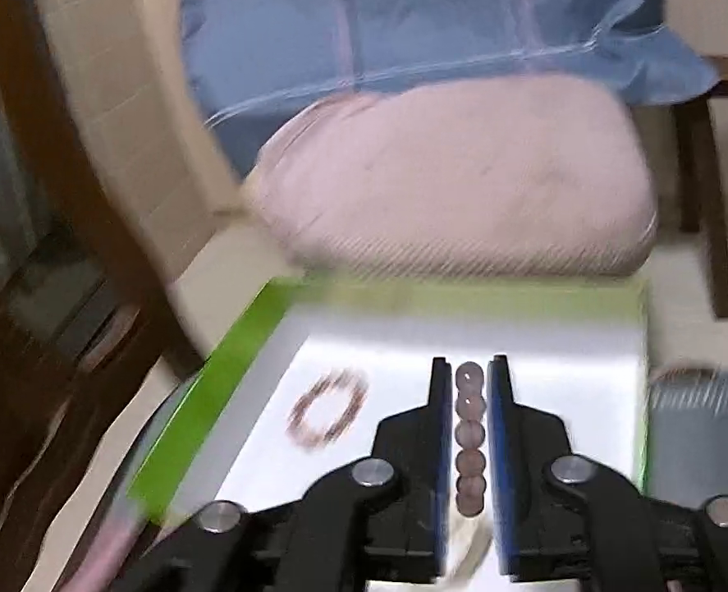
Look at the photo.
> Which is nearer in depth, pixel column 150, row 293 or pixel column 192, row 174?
pixel column 150, row 293
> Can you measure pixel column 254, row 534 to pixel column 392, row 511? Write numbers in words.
twenty-three millimetres
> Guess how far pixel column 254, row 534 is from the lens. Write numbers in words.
seventy-three millimetres
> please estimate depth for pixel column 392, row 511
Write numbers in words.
seventy-seven millimetres
